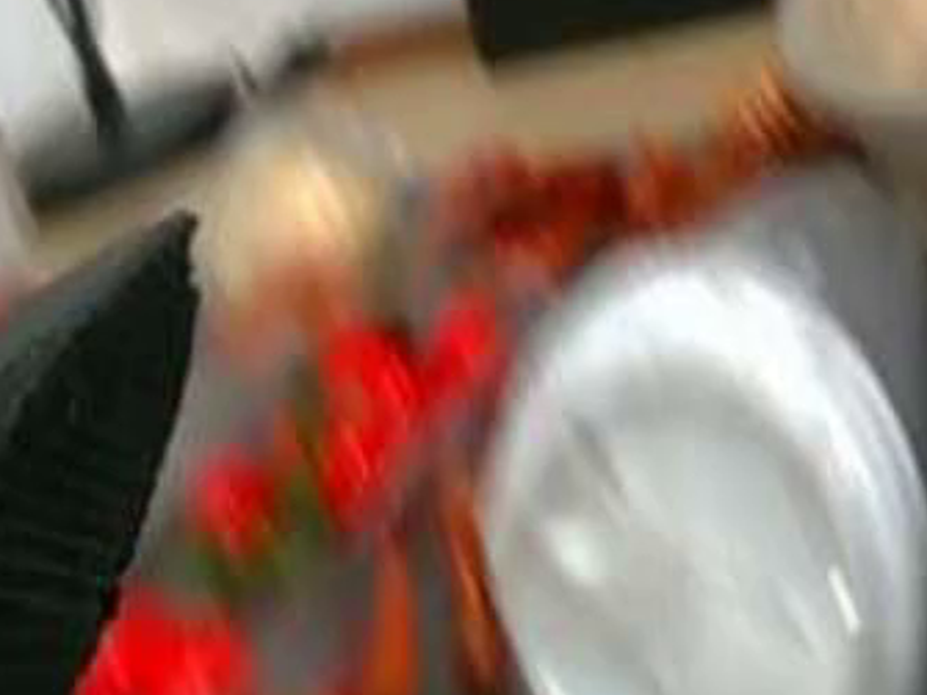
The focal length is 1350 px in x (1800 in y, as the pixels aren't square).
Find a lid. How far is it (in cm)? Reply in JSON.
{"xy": [707, 527], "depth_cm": 25.7}
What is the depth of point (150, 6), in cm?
110.1
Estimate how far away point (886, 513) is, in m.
0.252
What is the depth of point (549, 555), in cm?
26.7
